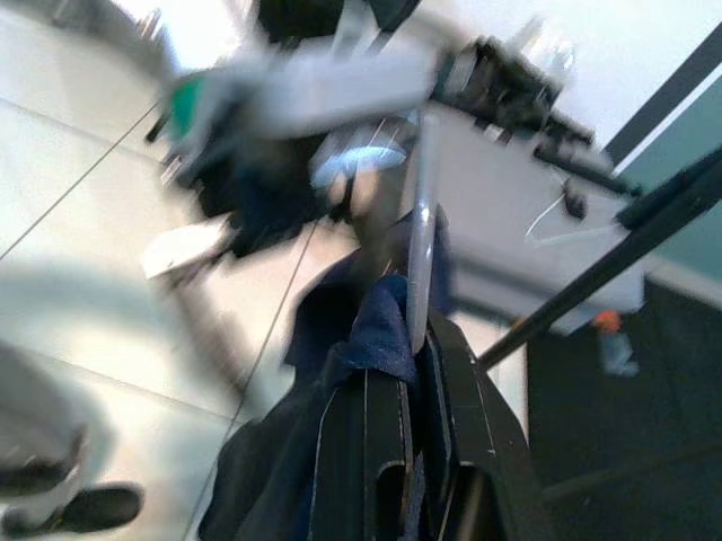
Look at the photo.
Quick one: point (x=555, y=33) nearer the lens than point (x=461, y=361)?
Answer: No
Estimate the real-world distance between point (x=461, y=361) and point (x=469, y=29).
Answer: 1.090 m
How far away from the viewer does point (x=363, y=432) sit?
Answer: 0.068 m
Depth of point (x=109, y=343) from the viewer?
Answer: 0.853 m
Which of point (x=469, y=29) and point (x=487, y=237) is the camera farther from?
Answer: Point (x=469, y=29)
